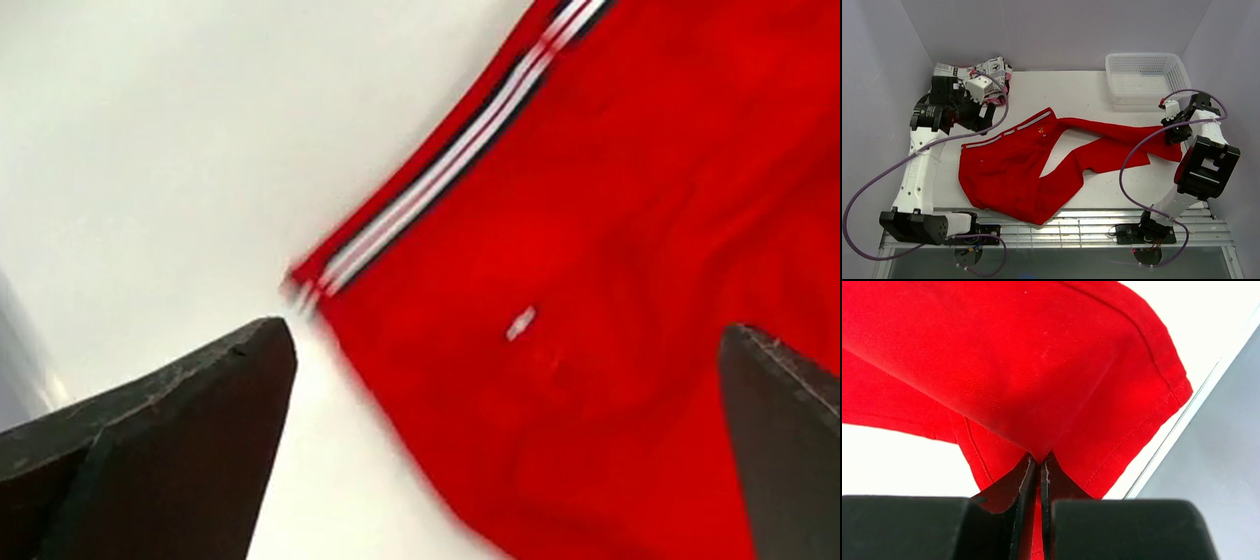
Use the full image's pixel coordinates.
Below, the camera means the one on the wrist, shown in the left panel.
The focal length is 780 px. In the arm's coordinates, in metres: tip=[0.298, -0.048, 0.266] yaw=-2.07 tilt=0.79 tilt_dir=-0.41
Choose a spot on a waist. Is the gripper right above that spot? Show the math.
Waist: at (747, 168)
Going straight down, the gripper lands at: (567, 241)
Error right in the image: about 0.082 m
Error up in the image: about 0.034 m
Image right, in the arm's axes = (cos(yaw), sin(yaw)) = (cos(-2.07), sin(-2.07)) = (-0.479, -0.878)
Image up, in the arm's axes = (-sin(yaw), cos(yaw)) = (0.878, -0.479)
Move = error right * image right + error up * image up = 0.082 * (-0.479, -0.878) + 0.034 * (0.878, -0.479) = (-0.009, -0.088) m
Target = tip + move = (0.298, -0.048) + (-0.009, -0.088) = (0.289, -0.136) m
Length of the move = sqrt((-0.009)^2 + (-0.088)^2) = 0.088 m
Lined up (within 0.02 m)? 0.088 >= 0.02, so no
